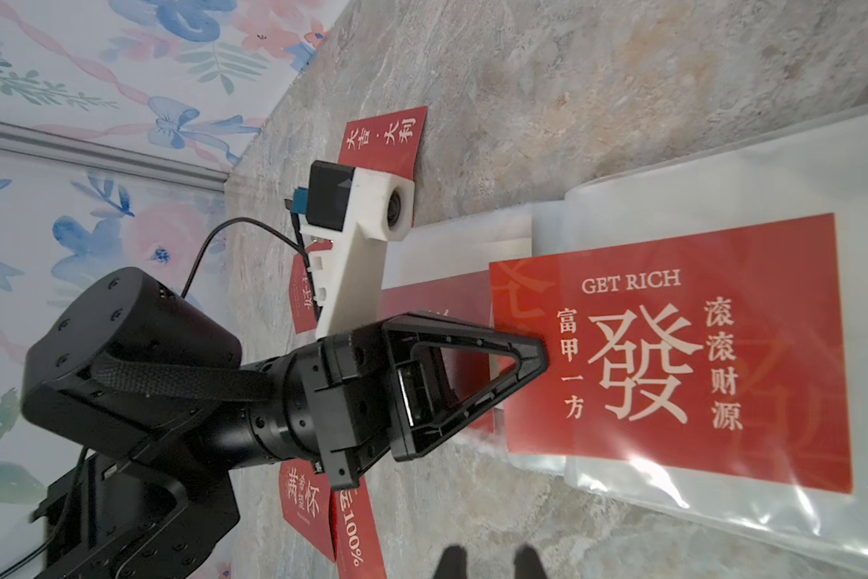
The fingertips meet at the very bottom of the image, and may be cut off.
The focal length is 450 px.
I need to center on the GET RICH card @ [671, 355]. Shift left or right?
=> Right
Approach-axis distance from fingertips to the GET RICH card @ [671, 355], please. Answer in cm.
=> About 10.7 cm
